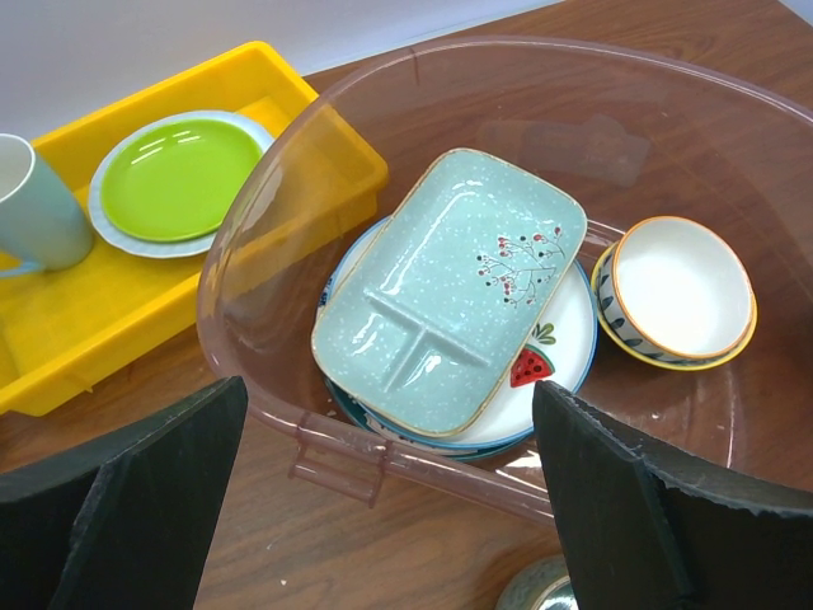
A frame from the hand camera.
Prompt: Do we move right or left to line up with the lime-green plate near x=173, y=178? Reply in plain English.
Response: The side of the gripper that the lime-green plate near x=173, y=178 is on is the left.

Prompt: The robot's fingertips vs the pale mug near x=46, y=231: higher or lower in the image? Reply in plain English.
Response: The robot's fingertips are lower in the image.

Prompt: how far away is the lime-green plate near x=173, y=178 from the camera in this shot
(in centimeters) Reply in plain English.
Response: The lime-green plate near x=173, y=178 appears at a camera distance of 46.9 centimetres.

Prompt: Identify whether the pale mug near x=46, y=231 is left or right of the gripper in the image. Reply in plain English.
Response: To bring the tool in line with the pale mug near x=46, y=231, nudge it left.

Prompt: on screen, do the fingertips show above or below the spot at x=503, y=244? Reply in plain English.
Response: In the shot, the fingertips are below the spot at x=503, y=244.

